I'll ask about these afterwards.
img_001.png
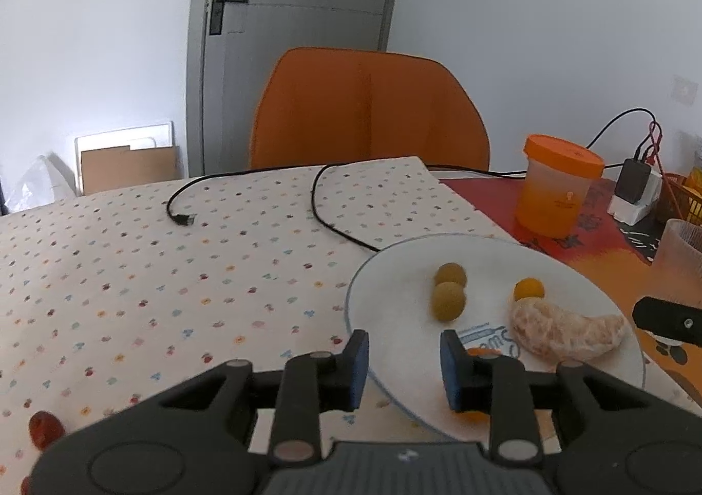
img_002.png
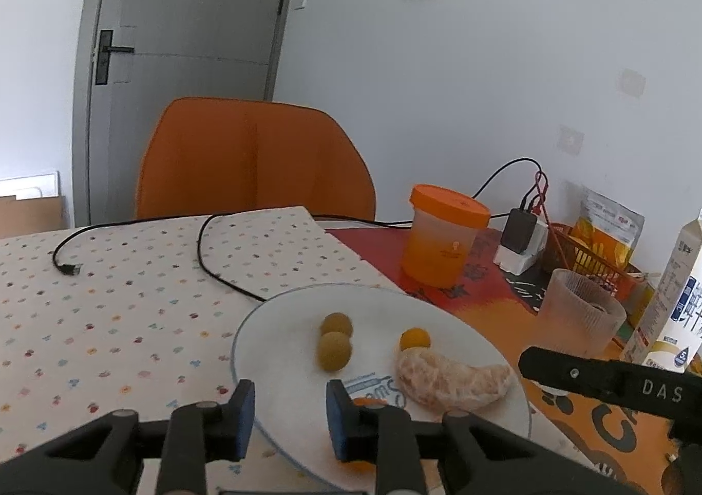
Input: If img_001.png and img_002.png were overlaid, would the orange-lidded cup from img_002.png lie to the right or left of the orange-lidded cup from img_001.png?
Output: left
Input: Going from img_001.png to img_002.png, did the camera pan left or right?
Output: right
